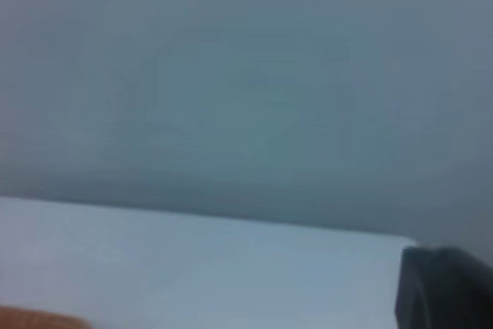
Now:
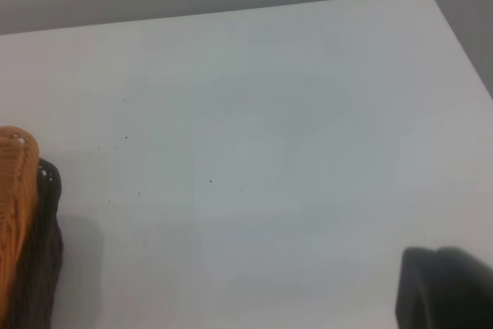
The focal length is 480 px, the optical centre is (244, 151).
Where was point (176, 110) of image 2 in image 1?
[177, 308]
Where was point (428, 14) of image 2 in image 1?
[389, 268]
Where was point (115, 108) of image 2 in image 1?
[133, 295]
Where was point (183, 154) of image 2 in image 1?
out of view
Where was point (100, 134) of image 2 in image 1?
[116, 316]
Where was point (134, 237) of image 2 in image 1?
out of view
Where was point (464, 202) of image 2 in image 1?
out of view
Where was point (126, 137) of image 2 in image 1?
[134, 324]
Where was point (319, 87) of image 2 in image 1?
[290, 314]
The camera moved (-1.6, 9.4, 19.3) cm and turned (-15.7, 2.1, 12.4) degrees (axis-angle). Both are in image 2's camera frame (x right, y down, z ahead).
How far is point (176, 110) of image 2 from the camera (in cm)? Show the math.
Match in image 1: (177, 308)
Lens distortion: small
With the camera's turn undone = (177, 308) rotated by (15.7, -2.1, -12.4) degrees = (183, 184)
Disparity in y = 184 − 110 = 74 px
Pixels from centre = 184 − 151 = 33 px
Depth = (focal length × move down − pixels from centre × move ahead) / disparity = (480 × 9.4 − 33 × 19.3) / 74 = (4512 − 636.9) / 74 = 3875.1 / 74 = 52.4 cm
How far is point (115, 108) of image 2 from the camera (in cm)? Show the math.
Match in image 1: (133, 295)
Lens distortion: small
With the camera's turn undone = (133, 295) rotated by (15.7, -2.1, -12.4) degrees = (139, 182)
Disparity in y = 182 − 108 = 74 px
Pixels from centre = 182 − 151 = 31 px
Depth = (focal length × move down − pixels from centre × move ahead) / disparity = (480 × 9.4 − 31 × 19.3) / 74 = (4512 − 598.3) / 74 = 3913.7 / 74 = 52.9 cm
